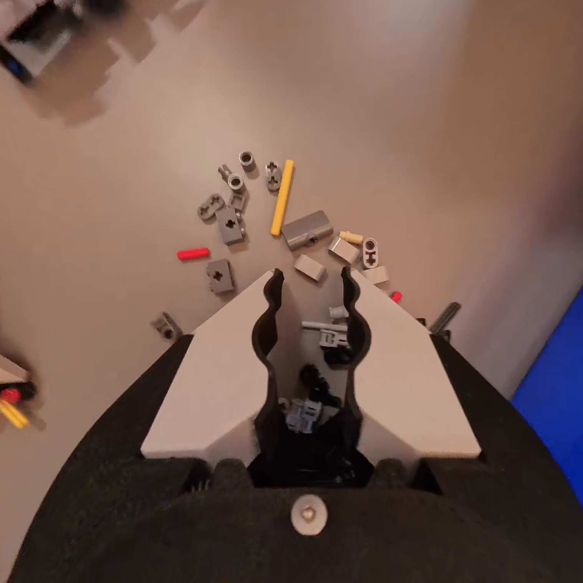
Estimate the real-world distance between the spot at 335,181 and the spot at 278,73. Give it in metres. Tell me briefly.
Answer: Somewhere around 0.07 m.
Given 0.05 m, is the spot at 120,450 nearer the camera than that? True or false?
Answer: False
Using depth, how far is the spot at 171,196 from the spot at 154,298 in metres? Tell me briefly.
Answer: Approximately 0.05 m.
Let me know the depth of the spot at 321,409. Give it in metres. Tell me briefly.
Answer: It's about 0.15 m away.
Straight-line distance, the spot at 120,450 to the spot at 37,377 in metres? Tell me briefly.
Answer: About 0.14 m.
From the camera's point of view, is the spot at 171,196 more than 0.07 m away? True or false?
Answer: True
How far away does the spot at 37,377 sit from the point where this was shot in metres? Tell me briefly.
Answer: Somewhere near 0.16 m.
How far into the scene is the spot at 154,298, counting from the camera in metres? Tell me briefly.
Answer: Close to 0.16 m.
